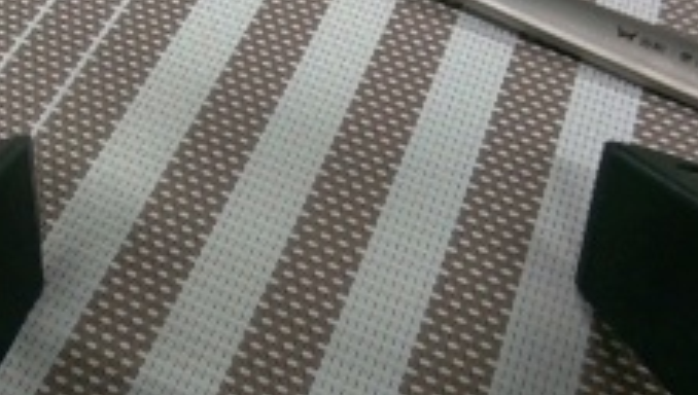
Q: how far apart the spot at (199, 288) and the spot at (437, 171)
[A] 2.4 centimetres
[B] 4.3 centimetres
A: B
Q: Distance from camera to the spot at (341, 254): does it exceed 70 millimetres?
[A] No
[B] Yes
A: B
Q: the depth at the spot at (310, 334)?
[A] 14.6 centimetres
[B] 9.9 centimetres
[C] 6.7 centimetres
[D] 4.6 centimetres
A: B
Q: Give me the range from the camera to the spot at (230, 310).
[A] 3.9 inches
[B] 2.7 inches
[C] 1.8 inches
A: A
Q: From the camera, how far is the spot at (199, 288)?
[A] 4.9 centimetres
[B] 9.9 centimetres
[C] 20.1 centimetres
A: B
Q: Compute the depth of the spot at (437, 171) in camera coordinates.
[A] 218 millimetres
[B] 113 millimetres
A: B
